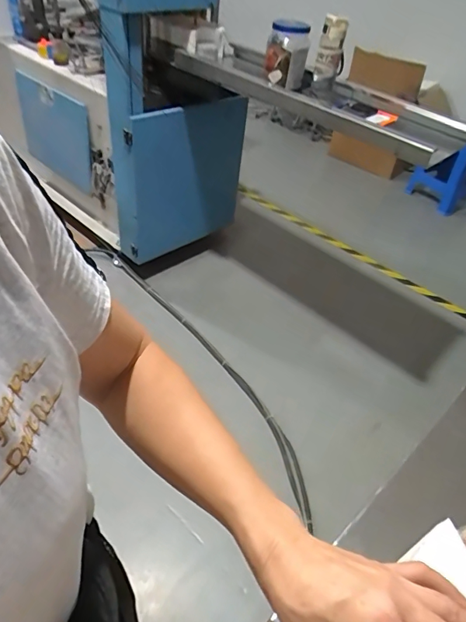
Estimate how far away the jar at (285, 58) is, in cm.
145.1
